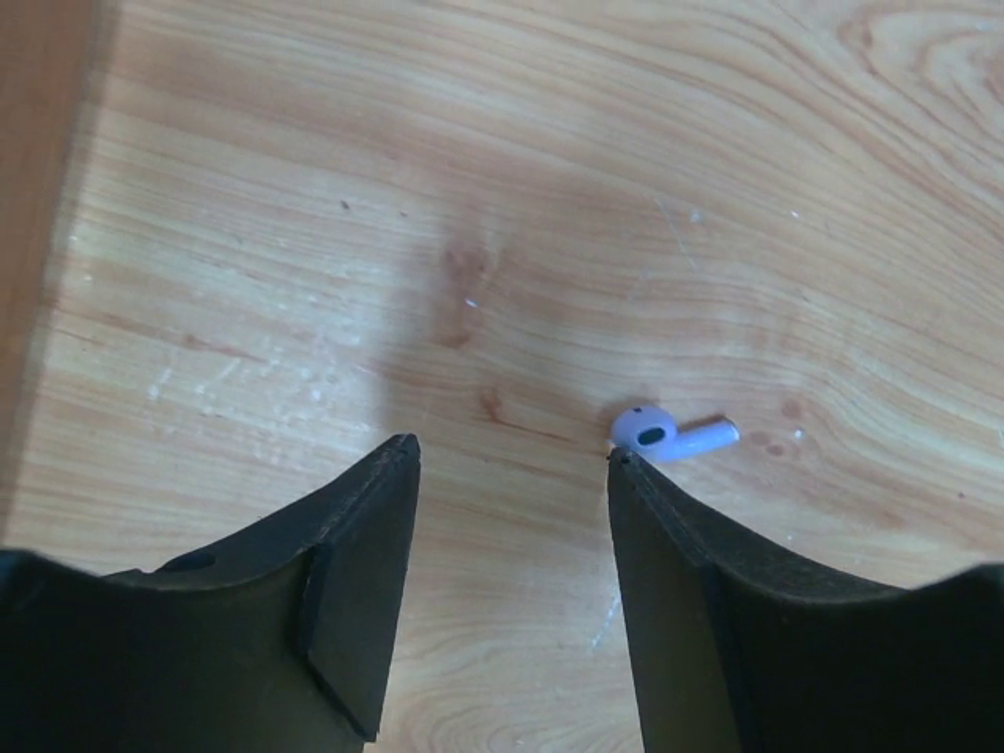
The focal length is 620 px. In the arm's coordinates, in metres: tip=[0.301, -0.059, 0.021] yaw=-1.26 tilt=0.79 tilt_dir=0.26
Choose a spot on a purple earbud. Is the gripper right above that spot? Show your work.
Purple earbud: at (643, 430)
Spot straight below the gripper: (507, 450)
Gap right in the image ≈ 0.034 m
Gap up in the image ≈ 0.006 m
Image right, in the arm's axes = (cos(yaw), sin(yaw)) = (cos(-1.26), sin(-1.26)) = (0.306, -0.952)
Image up, in the arm's axes = (-sin(yaw), cos(yaw)) = (0.952, 0.306)
Move = gap right · image right + gap up · image up = 0.034 · (0.306, -0.952) + 0.006 · (0.952, 0.306) = (0.016, -0.031) m
New position = tip + move = (0.301, -0.059) + (0.016, -0.031) = (0.317, -0.090) m
Distance to move = √(0.016² + (-0.031)²) = 0.035 m
Lined up (within 0.02 m)? 0.035 ≥ 0.02, so no
